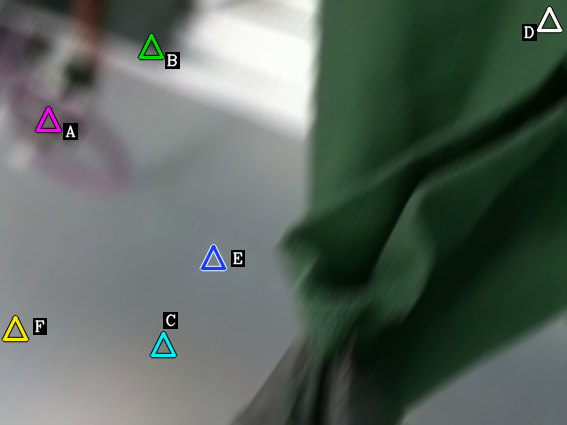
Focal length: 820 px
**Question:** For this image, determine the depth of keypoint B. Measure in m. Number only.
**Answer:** 0.387

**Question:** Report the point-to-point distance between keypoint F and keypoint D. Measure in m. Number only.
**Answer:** 0.408

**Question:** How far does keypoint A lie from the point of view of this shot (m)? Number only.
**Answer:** 0.460

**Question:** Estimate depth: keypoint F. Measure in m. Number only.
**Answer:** 0.533

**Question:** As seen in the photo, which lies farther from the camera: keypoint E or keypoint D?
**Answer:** keypoint E

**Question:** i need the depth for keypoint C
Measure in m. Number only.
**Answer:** 0.445

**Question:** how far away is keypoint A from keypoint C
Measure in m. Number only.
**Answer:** 0.137

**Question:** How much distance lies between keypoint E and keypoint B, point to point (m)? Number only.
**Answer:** 0.103

